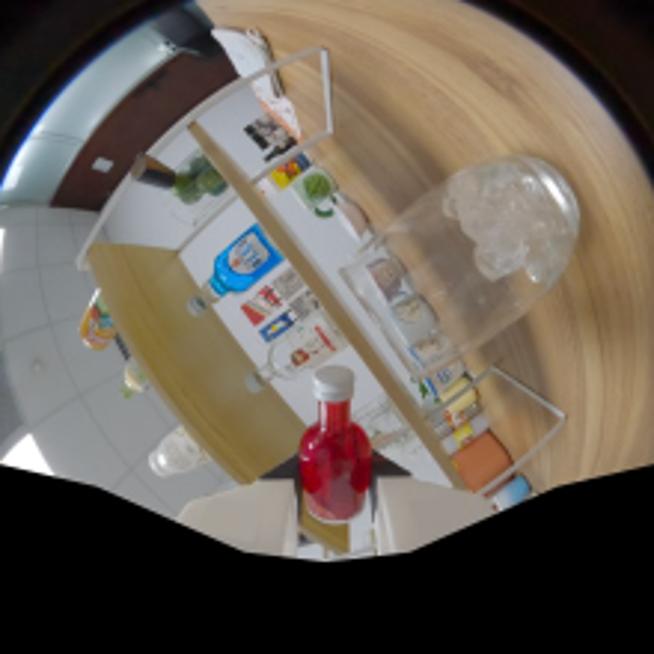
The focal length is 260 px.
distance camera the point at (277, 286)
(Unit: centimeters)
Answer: approx. 201.9 cm
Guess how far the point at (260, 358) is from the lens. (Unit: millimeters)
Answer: approx. 2135 mm
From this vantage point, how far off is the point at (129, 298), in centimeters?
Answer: approx. 21.2 cm
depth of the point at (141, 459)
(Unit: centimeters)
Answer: approx. 125.9 cm
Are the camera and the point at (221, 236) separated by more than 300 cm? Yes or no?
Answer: no
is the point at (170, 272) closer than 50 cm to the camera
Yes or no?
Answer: yes
